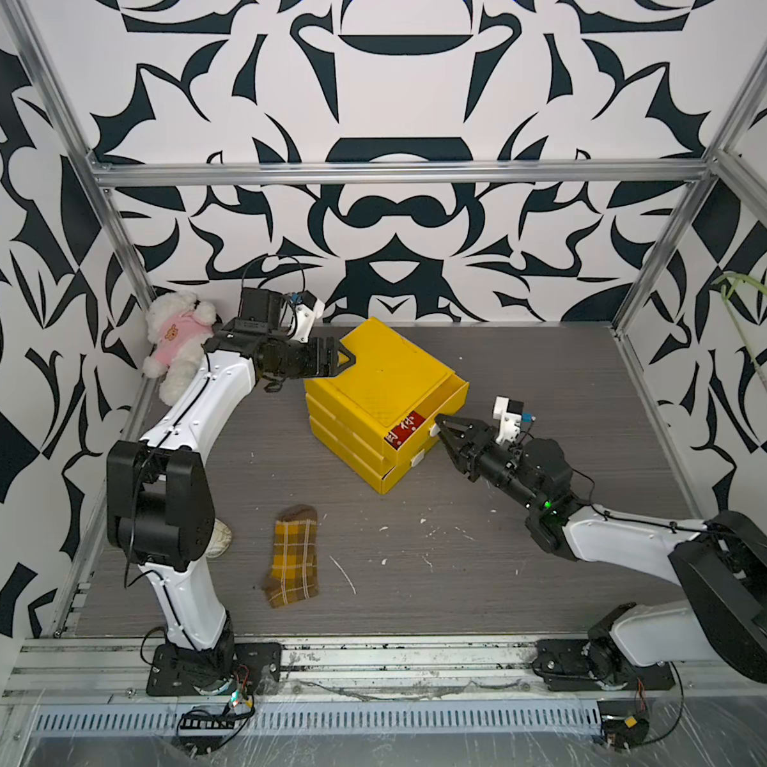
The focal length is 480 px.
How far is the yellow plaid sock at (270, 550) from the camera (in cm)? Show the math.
Physical span ≈ 13.1 cm
Edges: (264, 588), (275, 512)
Span in pixels = sqrt((275 - 264)^2 + (588 - 512)^2) = 77 px
Depth = focal length * physical span / span in pixels = 480 * 13.1 / 77 = 81.7 cm
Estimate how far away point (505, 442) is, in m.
0.786
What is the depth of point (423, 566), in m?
0.860
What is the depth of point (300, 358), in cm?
78.4
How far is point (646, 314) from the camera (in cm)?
118.8
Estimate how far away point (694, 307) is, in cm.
100.0
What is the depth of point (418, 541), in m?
0.887
